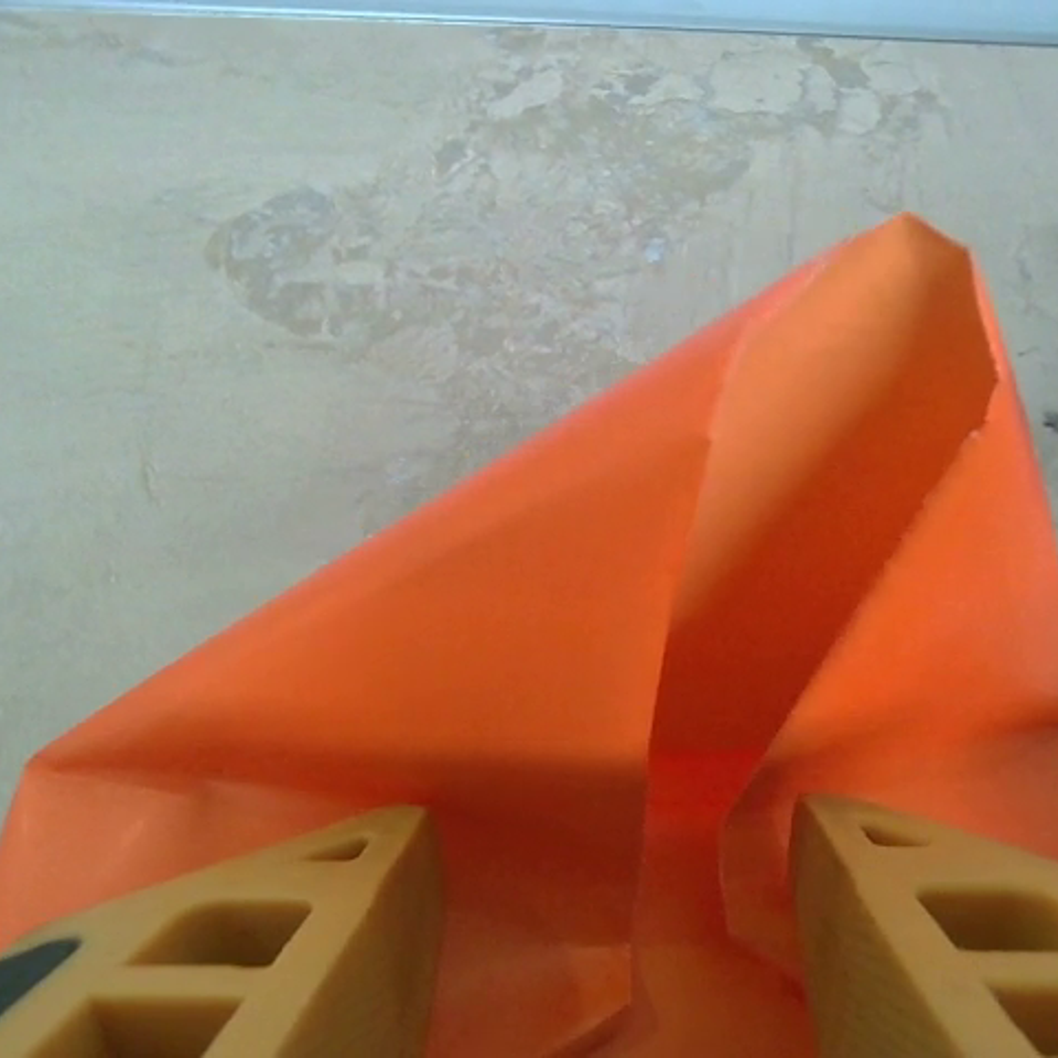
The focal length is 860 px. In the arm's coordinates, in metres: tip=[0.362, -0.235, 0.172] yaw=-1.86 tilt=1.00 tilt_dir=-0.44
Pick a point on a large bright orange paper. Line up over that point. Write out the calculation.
Large bright orange paper: pixel (563, 600)
Spot straight below the gripper: (609, 836)
Offset right in the image ≈ -0.010 m
Offset up in the image ≈ 0.018 m
Image right, in the arm's axes = (cos(yaw), sin(yaw)) = (cos(-1.86), sin(-1.86)) = (-0.285, -0.958)
Image up, in the arm's axes = (-sin(yaw), cos(yaw)) = (0.958, -0.285)
Move = offset right × image right + offset up × image up = -0.010 × (-0.285, -0.958) + 0.018 × (0.958, -0.285) = (0.020, 0.004) m
Target = tip + move = (0.362, -0.235) + (0.020, 0.004) = (0.382, -0.231) m
Distance to move = √(0.020² + 0.004²) = 0.02040 m
Lined up to begin with (within 0.02 m)? 0.02040 ≥ 0.02, so no
